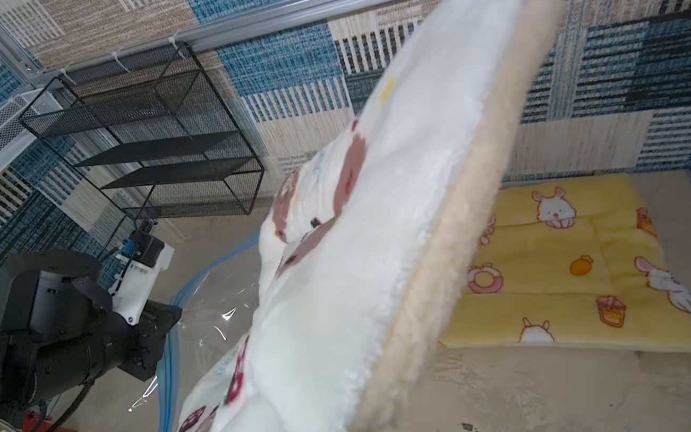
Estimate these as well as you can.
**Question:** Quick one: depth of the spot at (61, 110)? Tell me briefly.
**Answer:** Looking through the camera, the spot at (61, 110) is about 66.0 centimeters away.

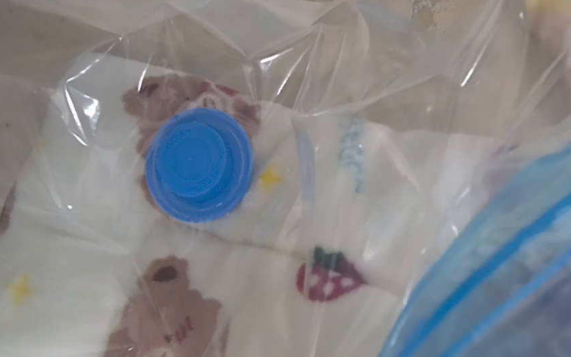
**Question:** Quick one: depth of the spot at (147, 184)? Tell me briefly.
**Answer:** Looking through the camera, the spot at (147, 184) is about 23.5 centimeters away.

